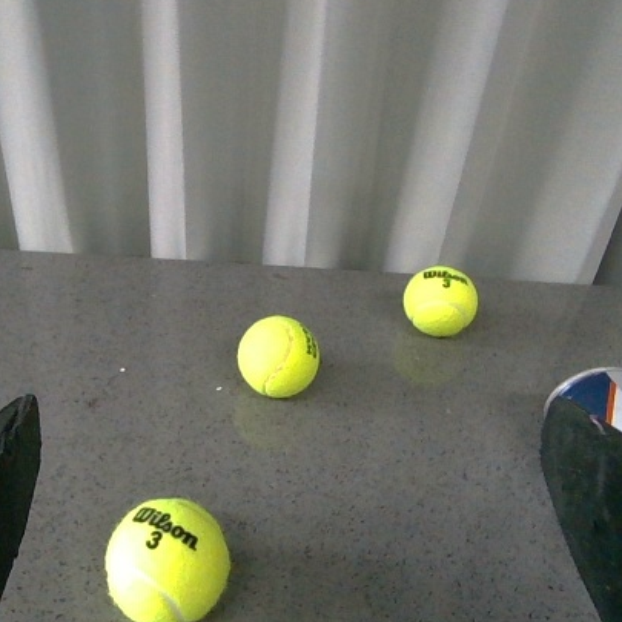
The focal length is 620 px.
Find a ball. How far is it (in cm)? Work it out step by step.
Pixel: (166, 559)
Opposite edges: (106, 572), (228, 555)
Size in the image = sqrt((228 - 106)^2 + (572 - 555)^2) = 123 px
True size ≈ 6.5 cm
Depth = focal length * true size / size in the image = 620 * 6.5 / 123 = 32.8 cm
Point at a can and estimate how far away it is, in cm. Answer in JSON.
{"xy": [615, 395], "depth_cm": 36.5}
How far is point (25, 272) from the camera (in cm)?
67.3
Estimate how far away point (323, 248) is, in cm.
70.3
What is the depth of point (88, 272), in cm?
68.1
